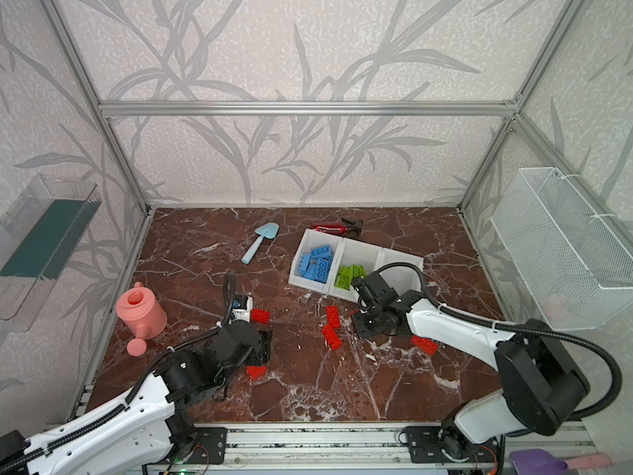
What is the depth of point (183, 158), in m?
1.12
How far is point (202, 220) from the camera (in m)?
1.20
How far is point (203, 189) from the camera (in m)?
1.22
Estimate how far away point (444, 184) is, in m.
1.21
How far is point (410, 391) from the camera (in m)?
0.83
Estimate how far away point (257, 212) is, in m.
1.22
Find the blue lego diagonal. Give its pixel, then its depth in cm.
(305, 258), 104.5 cm
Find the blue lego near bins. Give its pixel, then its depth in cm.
(320, 263), 101.6 cm
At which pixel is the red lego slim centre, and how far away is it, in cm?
(330, 335), 89.4 cm
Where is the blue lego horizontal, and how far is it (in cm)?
(325, 251), 104.4 cm
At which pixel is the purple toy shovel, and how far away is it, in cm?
(540, 471), 71.5 cm
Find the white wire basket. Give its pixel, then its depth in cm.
(556, 269), 81.5 cm
